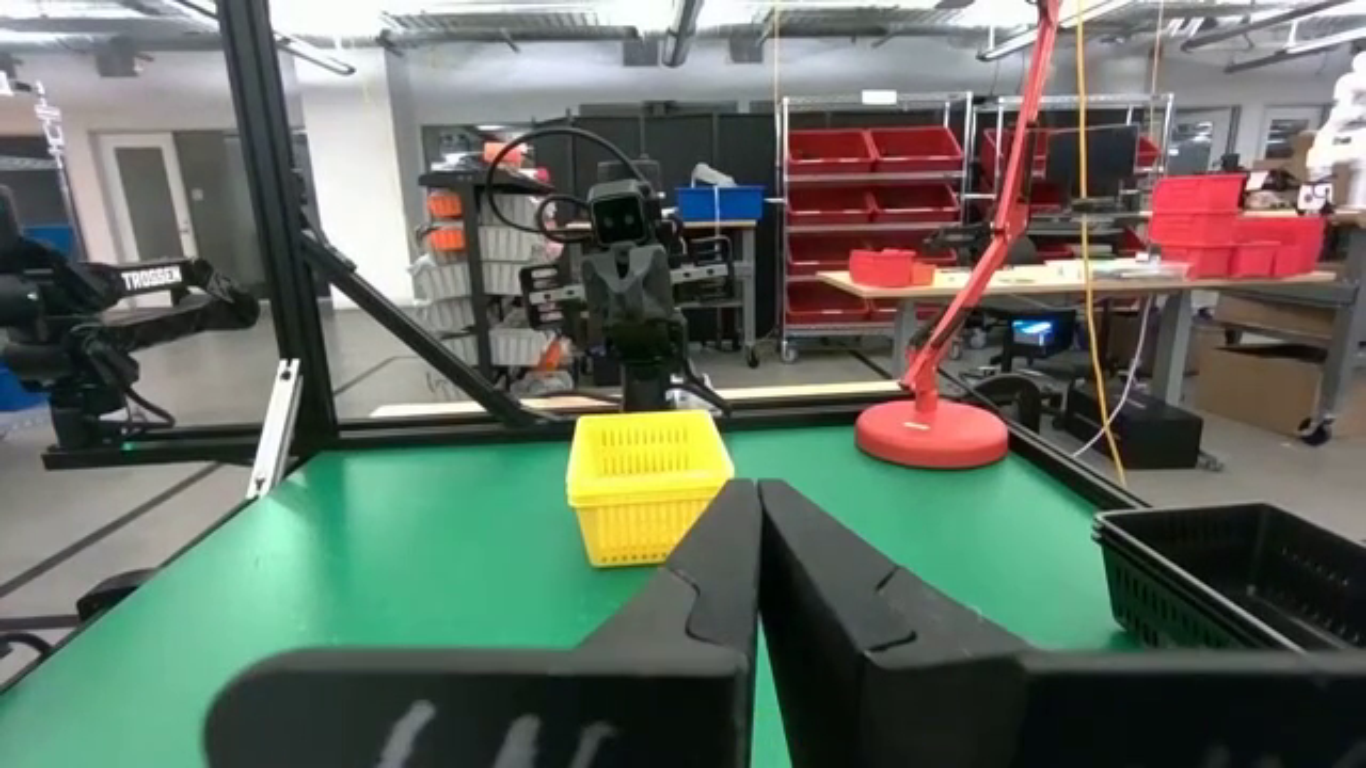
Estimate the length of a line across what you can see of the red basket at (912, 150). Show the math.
True span ≈ 50.3 cm
Edges: (876, 151), (962, 147)
Span in pixels = √((962 - 876)² + (151 - 147)²) = 86 px
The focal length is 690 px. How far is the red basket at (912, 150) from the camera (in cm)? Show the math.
Distance = focal length · true span / span in pixels = 690 · 50.3 / 86 = 403.6 cm
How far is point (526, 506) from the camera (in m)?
0.581
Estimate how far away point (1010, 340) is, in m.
3.437
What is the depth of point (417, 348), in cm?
71.2
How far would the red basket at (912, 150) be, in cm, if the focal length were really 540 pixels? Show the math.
Distance = focal length · true span / span in pixels = 540 · 50.3 / 86 = 315.8 cm
